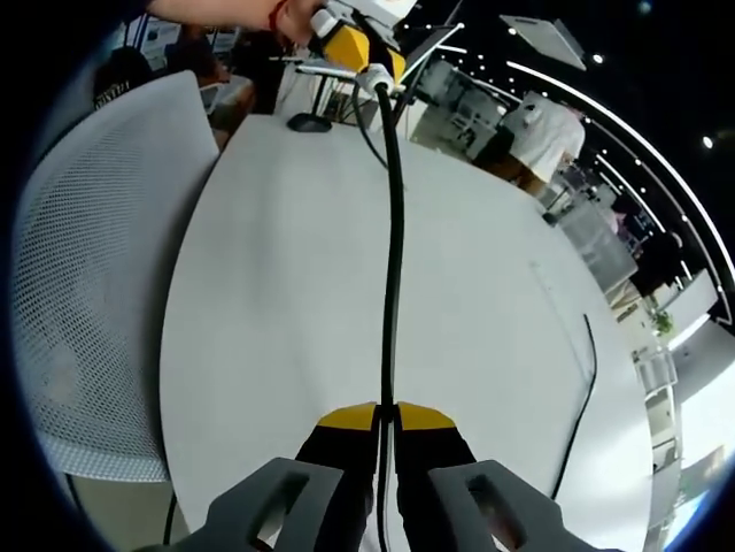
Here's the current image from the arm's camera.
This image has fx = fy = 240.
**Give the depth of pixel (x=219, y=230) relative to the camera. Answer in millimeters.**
210 mm.

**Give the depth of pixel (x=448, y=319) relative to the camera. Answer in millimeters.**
257 mm.

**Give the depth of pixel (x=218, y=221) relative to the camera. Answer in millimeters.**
216 mm.

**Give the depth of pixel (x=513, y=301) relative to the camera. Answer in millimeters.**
331 mm.

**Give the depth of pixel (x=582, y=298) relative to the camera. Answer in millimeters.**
501 mm.

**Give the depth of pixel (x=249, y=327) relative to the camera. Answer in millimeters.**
172 mm.

